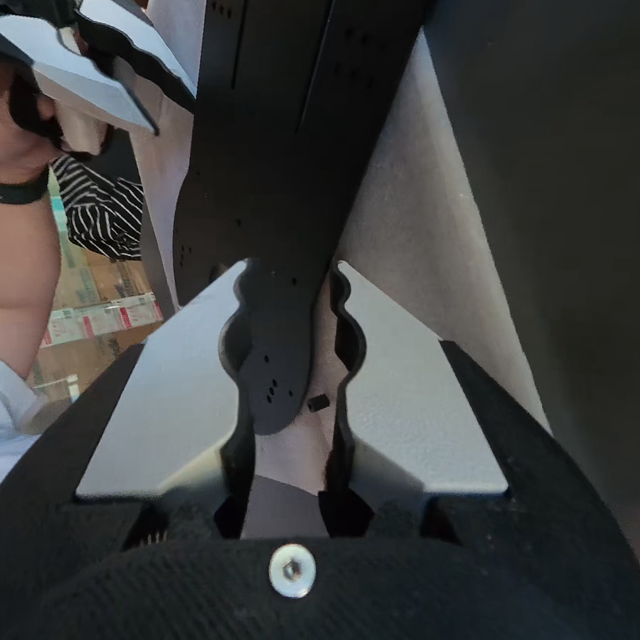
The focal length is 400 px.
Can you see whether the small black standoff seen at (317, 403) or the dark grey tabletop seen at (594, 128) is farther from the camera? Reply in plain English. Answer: I think the small black standoff.
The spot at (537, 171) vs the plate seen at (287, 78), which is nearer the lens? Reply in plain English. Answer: It's the spot at (537, 171).
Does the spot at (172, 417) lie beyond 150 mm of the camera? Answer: No
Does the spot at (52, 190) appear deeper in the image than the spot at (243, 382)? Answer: Yes
